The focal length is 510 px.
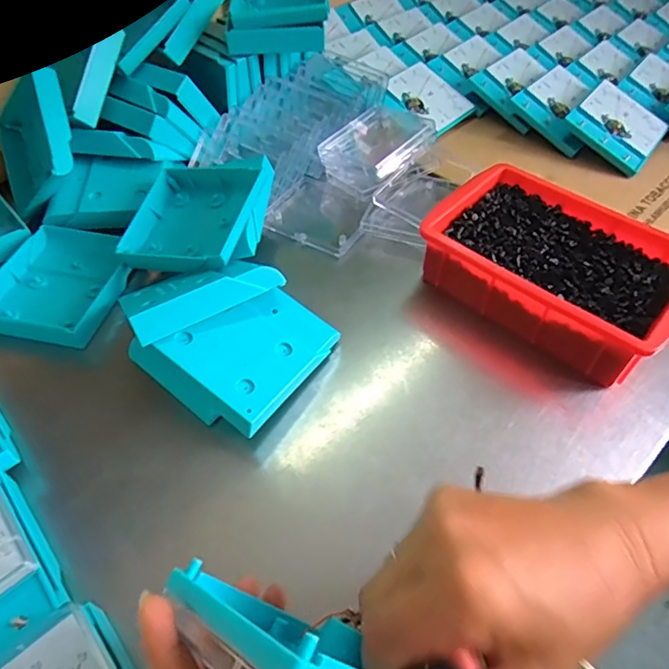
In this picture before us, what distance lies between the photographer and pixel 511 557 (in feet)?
0.622

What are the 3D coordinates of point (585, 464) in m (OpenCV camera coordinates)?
(0.175, 0.091, 0.353)

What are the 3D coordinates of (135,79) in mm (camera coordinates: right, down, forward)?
(-202, -259, 511)

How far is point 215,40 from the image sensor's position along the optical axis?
551 millimetres

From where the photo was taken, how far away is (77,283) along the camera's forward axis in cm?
46.2

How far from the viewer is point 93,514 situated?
0.328 meters

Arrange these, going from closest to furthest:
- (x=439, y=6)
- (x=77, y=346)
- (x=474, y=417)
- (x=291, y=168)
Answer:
(x=474, y=417)
(x=77, y=346)
(x=291, y=168)
(x=439, y=6)

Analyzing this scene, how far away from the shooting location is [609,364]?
377 mm

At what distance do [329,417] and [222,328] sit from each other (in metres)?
0.103

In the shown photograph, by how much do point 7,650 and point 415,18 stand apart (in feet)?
2.660

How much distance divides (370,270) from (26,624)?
14.09 inches

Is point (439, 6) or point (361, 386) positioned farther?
point (439, 6)

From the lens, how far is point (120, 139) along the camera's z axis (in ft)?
1.621

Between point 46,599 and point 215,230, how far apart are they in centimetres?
28.8

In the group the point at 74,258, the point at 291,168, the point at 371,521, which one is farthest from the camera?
the point at 291,168

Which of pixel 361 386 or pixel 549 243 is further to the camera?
pixel 549 243

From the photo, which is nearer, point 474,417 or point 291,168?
point 474,417

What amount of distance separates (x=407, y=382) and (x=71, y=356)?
0.282 m

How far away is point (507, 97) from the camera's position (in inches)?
23.41

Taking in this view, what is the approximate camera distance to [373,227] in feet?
1.622

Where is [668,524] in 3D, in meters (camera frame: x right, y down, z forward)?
(0.144, 0.082, 0.219)

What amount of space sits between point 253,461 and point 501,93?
0.515 m

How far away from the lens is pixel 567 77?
609 millimetres
